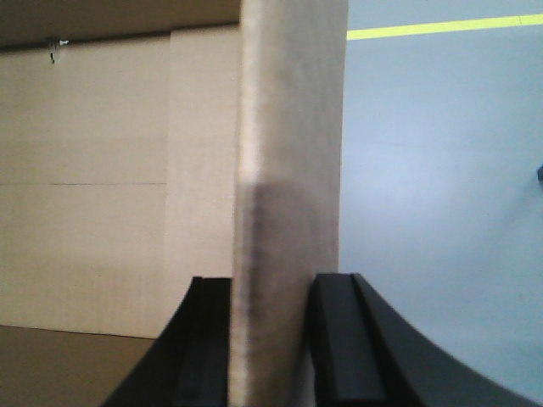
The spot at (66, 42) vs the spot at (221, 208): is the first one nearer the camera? No.
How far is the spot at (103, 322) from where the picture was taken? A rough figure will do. ~35 centimetres.
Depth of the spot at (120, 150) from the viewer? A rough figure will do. ~36 centimetres.
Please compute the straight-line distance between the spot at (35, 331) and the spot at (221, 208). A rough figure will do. ~19 centimetres.
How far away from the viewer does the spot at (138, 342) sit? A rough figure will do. ~33 centimetres.
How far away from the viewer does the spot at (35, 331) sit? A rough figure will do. ~36 centimetres.
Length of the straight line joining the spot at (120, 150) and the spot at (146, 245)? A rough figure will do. ~8 centimetres.
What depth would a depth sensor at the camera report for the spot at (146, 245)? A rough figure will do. ~35 centimetres.
